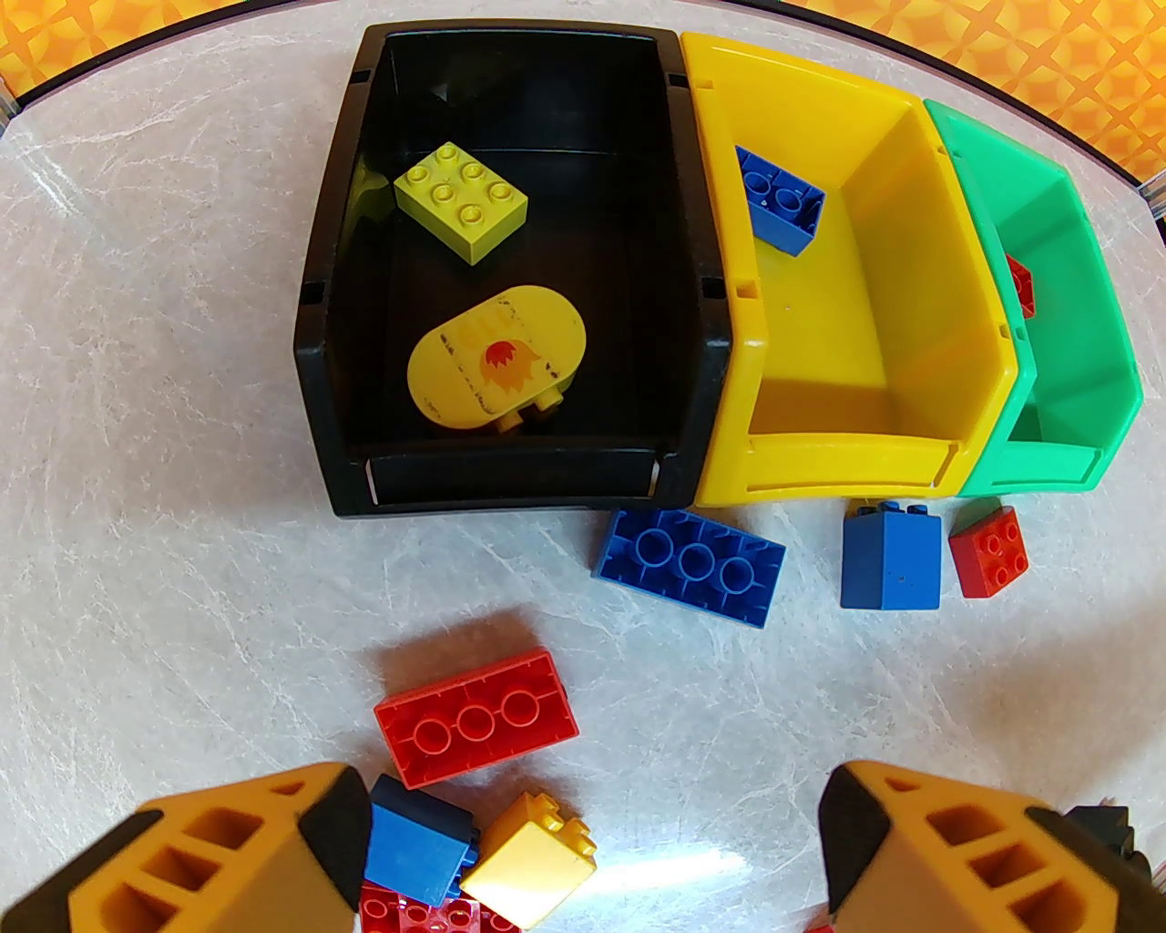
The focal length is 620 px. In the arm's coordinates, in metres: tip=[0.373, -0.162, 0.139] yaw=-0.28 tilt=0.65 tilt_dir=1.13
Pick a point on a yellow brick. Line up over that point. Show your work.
Yellow brick: pixel (463, 202)
Going straight down, the gripper lands at: (510, 676)
Error right in the picture ≈ -0.023 m
Error up in the picture ≈ 0.177 m
Picture right, in the arm's axes = (cos(yaw), sin(yaw)) = (cos(-0.28), sin(-0.28)) = (0.961, -0.276)
Picture up, in the arm's axes = (-sin(yaw), cos(yaw)) = (0.276, 0.961)
Move = error right × picture right + error up × picture up = -0.023 × (0.961, -0.276) + 0.177 × (0.276, 0.961) = (0.027, 0.176) m
Target = tip + move = (0.373, -0.162) + (0.027, 0.176) = (0.400, 0.014) m
Length of the move = √(0.027² + 0.176²) = 0.178 m
Lined up to begin with (within 0.02 m)? 0.178 ≥ 0.02, so no
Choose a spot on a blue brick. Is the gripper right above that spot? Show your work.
Blue brick: pixel (678, 555)
Going straight down, the gripper lands at: (510, 676)
Error right in the picture ≈ 0.057 m
Error up in the picture ≈ 0.040 m
Picture right, in the arm's axes = (cos(yaw), sin(yaw)) = (cos(-0.28), sin(-0.28)) = (0.961, -0.276)
Picture up, in the arm's axes = (-sin(yaw), cos(yaw)) = (0.276, 0.961)
Move = error right × picture right + error up × picture up = 0.057 × (0.961, -0.276) + 0.040 × (0.276, 0.961) = (0.066, 0.023) m
Target = tip + move = (0.373, -0.162) + (0.066, 0.023) = (0.439, -0.139) m
Length of the move = √(0.066² + 0.023²) = 0.070 m
Lined up (within 0.02 m)? 0.070 ≥ 0.02, so no
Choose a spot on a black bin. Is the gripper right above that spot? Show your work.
Black bin: pixel (577, 111)
Going straight down, the gripper lands at: (510, 676)
Error right in the picture ≈ 0.021 m
Error up in the picture ≈ 0.224 m
Picture right, in the arm's axes = (cos(yaw), sin(yaw)) = (cos(-0.28), sin(-0.28)) = (0.961, -0.276)
Picture up, in the arm's axes = (-sin(yaw), cos(yaw)) = (0.276, 0.961)
Move = error right × picture right + error up × picture up = 0.021 × (0.961, -0.276) + 0.224 × (0.276, 0.961) = (0.082, 0.209) m
Target = tip + move = (0.373, -0.162) + (0.082, 0.209) = (0.455, 0.047) m
Length of the move = √(0.082² + 0.209²) = 0.225 m
Lined up (within 0.02 m)? 0.225 ≥ 0.02, so no
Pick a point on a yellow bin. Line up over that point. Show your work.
Yellow bin: pixel (872, 364)
Going straight down, the gripper lands at: (510, 676)
Error right in the picture ≈ 0.163 m
Error up in the picture ≈ 0.126 m
Picture right, in the arm's axes = (cos(yaw), sin(yaw)) = (cos(-0.28), sin(-0.28)) = (0.961, -0.276)
Picture up, in the arm's axes = (-sin(yaw), cos(yaw)) = (0.276, 0.961)
Move = error right × picture right + error up × picture up = 0.163 × (0.961, -0.276) + 0.126 × (0.276, 0.961) = (0.191, 0.076) m
Target = tip + move = (0.373, -0.162) + (0.191, 0.076) = (0.564, -0.086) m
Length of the move = √(0.191² + 0.076²) = 0.206 m
Lined up to begin with (within 0.02 m)? 0.206 ≥ 0.02, so no
